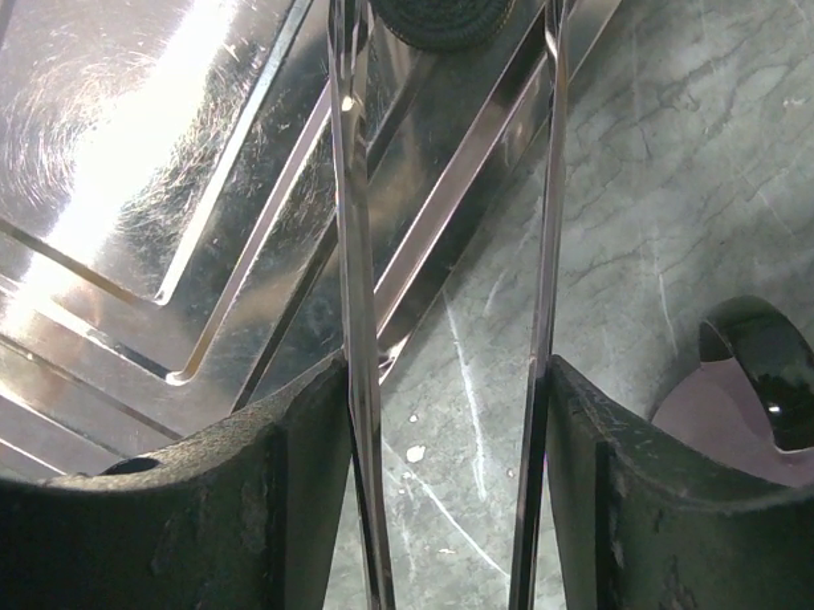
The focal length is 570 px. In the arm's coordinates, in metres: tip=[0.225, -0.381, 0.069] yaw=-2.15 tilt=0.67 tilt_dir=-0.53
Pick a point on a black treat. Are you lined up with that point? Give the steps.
Black treat: pixel (440, 0)
Going straight down, the gripper lands at: (463, 306)
Error right in the image ≈ -0.006 m
Error up in the image ≈ 0.097 m
Image right, in the arm's axes = (cos(yaw), sin(yaw)) = (cos(-2.15), sin(-2.15)) = (-0.547, -0.837)
Image up, in the arm's axes = (-sin(yaw), cos(yaw)) = (0.837, -0.547)
Move = error right * image right + error up * image up = -0.006 * (-0.547, -0.837) + 0.097 * (0.837, -0.547) = (0.084, -0.048) m
New position = tip + move = (0.225, -0.381) + (0.084, -0.048) = (0.309, -0.429) m
Distance to move = sqrt(0.084^2 + (-0.048)^2) = 0.097 m
Lined up (within 0.02 m)? 0.097 >= 0.02, so no
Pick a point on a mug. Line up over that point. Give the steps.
Mug: pixel (766, 386)
Going straight down, the gripper lands at: (463, 306)
Error right in the image ≈ 0.074 m
Error up in the image ≈ 0.002 m
Image right, in the arm's axes = (cos(yaw), sin(yaw)) = (cos(-2.15), sin(-2.15)) = (-0.547, -0.837)
Image up, in the arm's axes = (-sin(yaw), cos(yaw)) = (0.837, -0.547)
Move = error right * image right + error up * image up = 0.074 * (-0.547, -0.837) + 0.002 * (0.837, -0.547) = (-0.039, -0.063) m
New position = tip + move = (0.225, -0.381) + (-0.039, -0.063) = (0.186, -0.444) m
Distance to move = sqrt((-0.039)^2 + (-0.063)^2) = 0.074 m
Lined up to begin with (within 0.02 m)? 0.074 >= 0.02, so no
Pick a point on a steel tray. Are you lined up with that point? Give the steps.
Steel tray: pixel (85, 147)
Going straight down, the gripper lands at: (463, 306)
Error right in the image ≈ -0.135 m
Error up in the image ≈ 0.055 m
Image right, in the arm's axes = (cos(yaw), sin(yaw)) = (cos(-2.15), sin(-2.15)) = (-0.547, -0.837)
Image up, in the arm's axes = (-sin(yaw), cos(yaw)) = (0.837, -0.547)
Move = error right * image right + error up * image up = -0.135 * (-0.547, -0.837) + 0.055 * (0.837, -0.547) = (0.120, 0.083) m
New position = tip + move = (0.225, -0.381) + (0.120, 0.083) = (0.345, -0.298) m
Distance to move = sqrt(0.120^2 + 0.083^2) = 0.146 m
Lined up (within 0.02 m)? 0.146 >= 0.02, so no
